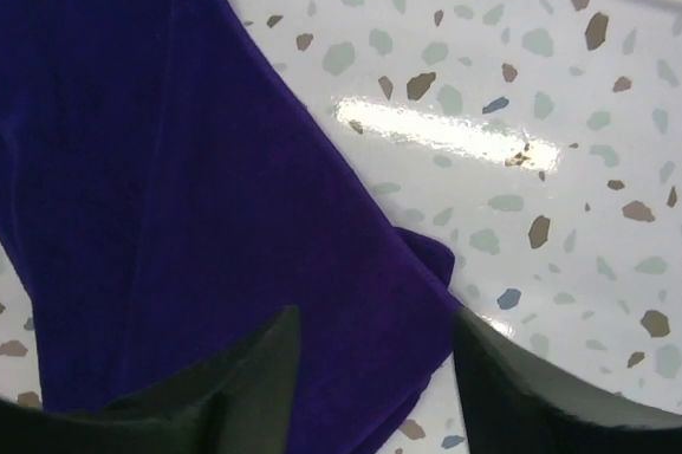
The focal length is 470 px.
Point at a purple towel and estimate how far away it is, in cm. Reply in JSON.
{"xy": [173, 201], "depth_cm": 28.2}
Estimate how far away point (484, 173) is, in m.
0.281
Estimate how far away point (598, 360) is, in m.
0.300
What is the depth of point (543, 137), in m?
0.276
